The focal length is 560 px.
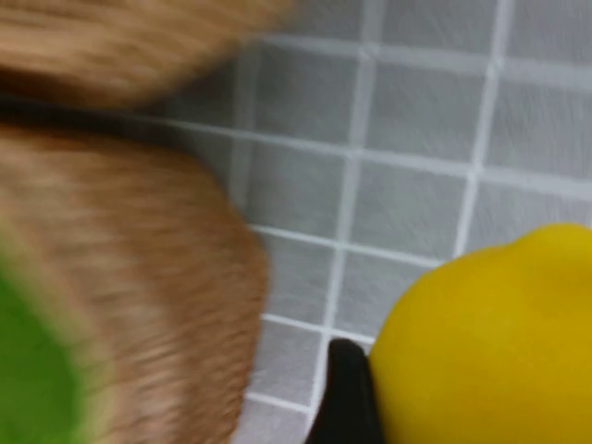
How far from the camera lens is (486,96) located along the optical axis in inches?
9.71

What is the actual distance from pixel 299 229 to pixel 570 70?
13.6 centimetres

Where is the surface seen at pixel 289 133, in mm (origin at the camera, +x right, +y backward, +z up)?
(-3, -265, 48)

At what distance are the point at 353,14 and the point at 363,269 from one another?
0.382 feet

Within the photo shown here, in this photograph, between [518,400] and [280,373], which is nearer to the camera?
[518,400]

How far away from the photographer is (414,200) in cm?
26.0

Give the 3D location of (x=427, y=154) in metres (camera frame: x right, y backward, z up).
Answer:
(0.060, -0.255, 0.036)

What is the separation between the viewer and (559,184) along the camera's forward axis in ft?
0.811

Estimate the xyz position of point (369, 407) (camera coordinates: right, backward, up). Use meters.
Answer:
(0.012, -0.090, -0.028)

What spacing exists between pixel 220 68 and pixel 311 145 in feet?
0.183

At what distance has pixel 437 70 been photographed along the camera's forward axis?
0.249 m

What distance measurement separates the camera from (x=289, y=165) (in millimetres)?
267

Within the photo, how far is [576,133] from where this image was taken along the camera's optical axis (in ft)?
0.795

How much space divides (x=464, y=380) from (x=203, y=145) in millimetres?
193

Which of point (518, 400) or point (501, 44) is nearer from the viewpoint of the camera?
point (518, 400)

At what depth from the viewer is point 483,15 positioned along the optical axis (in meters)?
0.241

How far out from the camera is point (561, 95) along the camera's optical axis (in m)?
0.241

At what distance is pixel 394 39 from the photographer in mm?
250

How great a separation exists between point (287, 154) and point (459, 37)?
9.1cm

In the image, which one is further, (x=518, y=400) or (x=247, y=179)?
(x=247, y=179)

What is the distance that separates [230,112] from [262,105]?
15 mm
